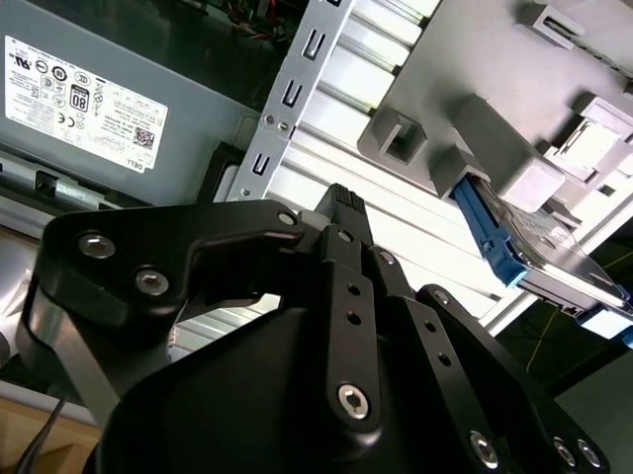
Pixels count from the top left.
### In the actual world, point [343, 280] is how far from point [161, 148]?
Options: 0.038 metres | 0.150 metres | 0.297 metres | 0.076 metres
0.150 metres

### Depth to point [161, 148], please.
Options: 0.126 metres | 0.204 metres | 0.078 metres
0.204 metres

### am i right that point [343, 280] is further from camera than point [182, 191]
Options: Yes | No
No

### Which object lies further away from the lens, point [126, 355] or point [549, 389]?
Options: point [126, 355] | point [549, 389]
point [549, 389]

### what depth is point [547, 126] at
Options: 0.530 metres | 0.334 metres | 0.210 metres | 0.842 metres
0.334 metres

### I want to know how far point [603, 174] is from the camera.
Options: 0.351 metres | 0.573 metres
0.351 metres

